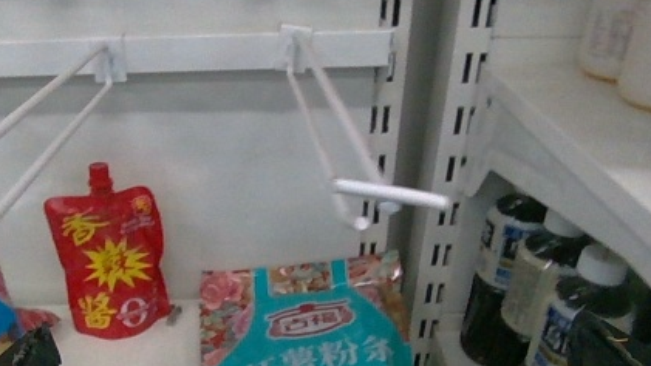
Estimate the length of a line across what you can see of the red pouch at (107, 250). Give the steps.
Real size ~ 9.1 cm
Opposite edges: (62, 262), (163, 236)
Apparent size = sqrt((163 - 62)**2 + (262 - 236)**2) = 104 px
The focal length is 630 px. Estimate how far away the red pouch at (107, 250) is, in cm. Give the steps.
Depth = focal length * real size / apparent size = 630 * 9.1 / 104 = 55.1 cm
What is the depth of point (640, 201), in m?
0.319
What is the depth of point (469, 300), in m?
0.633
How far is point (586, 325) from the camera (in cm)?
9.6
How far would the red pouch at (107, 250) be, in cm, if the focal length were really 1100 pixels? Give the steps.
Depth = focal length * real size / apparent size = 1100 * 9.1 / 104 = 96.2 cm
